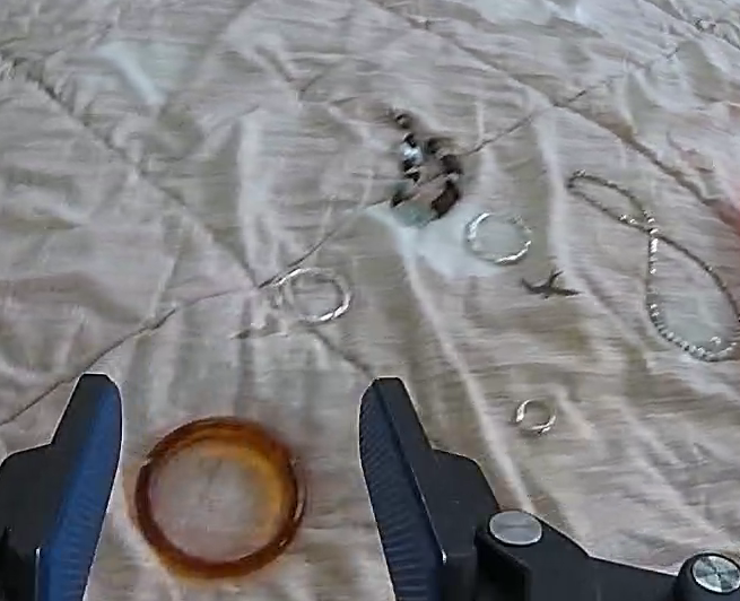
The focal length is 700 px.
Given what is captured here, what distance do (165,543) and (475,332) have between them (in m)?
0.187

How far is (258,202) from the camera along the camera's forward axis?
16.15 inches

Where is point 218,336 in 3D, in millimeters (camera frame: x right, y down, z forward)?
(-75, 18, 340)

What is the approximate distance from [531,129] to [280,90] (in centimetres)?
18.3

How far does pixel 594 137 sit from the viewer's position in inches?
19.04

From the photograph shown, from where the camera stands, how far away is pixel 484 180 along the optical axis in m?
0.443

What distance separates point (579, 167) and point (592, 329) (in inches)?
5.42

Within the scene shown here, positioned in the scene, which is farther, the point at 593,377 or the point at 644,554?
the point at 593,377

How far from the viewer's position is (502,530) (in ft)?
0.274

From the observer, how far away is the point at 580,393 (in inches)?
13.86

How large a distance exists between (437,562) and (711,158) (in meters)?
0.505

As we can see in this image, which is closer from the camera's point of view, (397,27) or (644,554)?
(644,554)

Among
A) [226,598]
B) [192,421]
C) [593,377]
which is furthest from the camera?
[593,377]

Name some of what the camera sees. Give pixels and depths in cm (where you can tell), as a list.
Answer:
- quilt [110, 78]: 47.6 cm
- amber bangle [220, 512]
- bed [110, 10]: 53.2 cm

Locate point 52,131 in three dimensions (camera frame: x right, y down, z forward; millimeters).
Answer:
(-217, -115, 433)

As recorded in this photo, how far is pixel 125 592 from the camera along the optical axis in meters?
0.266

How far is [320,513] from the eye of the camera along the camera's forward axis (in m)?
0.307

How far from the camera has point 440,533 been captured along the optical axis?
83 mm
